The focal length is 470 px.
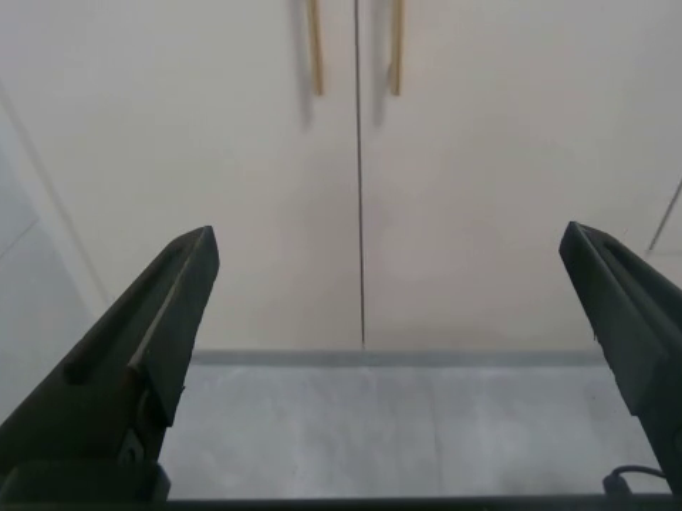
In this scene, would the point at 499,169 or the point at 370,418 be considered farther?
the point at 370,418

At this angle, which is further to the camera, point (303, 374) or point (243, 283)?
point (303, 374)

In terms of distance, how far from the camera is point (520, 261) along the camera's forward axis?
0.67 meters

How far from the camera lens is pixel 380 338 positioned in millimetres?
800

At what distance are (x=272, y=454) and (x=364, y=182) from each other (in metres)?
0.51

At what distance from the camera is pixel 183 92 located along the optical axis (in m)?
0.52

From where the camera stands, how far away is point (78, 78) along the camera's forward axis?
1.688 feet

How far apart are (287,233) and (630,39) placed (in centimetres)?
46.4

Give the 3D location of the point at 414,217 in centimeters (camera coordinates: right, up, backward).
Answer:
(10.0, 5.2, -62.6)

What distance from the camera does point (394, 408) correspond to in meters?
0.85

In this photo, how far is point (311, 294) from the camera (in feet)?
2.40

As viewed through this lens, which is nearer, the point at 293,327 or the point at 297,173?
the point at 297,173

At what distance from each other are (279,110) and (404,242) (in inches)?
9.90

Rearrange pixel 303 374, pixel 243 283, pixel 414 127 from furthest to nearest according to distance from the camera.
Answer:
pixel 303 374 → pixel 243 283 → pixel 414 127

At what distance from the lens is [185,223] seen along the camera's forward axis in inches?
25.23

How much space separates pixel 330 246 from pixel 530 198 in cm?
28.2

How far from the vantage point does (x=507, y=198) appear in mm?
600

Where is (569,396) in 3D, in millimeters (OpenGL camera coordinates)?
(431, -267, -842)

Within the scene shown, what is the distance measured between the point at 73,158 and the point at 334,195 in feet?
1.08

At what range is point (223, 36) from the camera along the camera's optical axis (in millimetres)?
481

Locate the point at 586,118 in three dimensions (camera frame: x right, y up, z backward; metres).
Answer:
(0.287, 0.161, -0.524)

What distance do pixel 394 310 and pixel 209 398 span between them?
1.324 feet

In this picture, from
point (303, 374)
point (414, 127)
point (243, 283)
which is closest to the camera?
point (414, 127)
